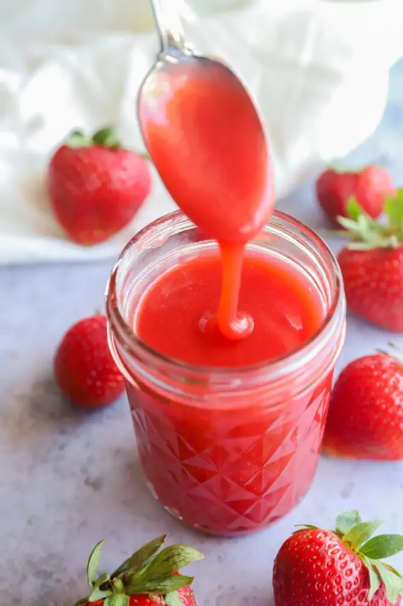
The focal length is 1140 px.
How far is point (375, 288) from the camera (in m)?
0.426
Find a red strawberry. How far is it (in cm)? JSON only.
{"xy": [96, 186], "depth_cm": 45.7}
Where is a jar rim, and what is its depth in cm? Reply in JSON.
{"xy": [226, 371], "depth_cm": 31.5}
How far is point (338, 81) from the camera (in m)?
0.477
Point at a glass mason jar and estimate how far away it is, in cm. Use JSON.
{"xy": [223, 410], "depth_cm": 32.9}
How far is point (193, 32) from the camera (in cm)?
49.1
